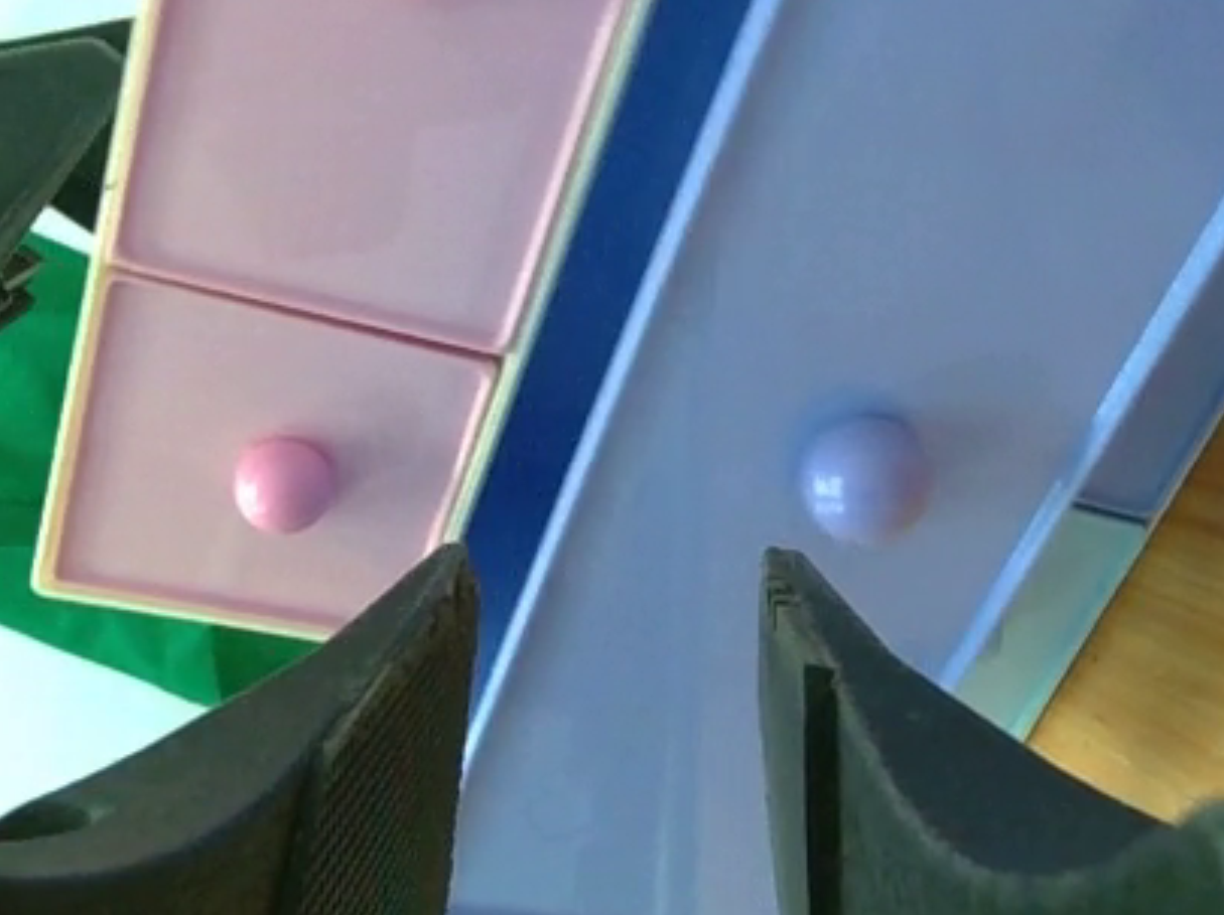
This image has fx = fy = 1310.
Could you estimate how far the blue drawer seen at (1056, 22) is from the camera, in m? It's roughly 0.167 m from the lens.
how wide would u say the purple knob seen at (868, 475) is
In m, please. That'd be about 0.019 m.
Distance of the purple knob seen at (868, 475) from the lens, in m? Roughly 0.189 m.
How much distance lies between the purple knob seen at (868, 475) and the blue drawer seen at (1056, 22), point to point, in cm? I get 6.7 cm.
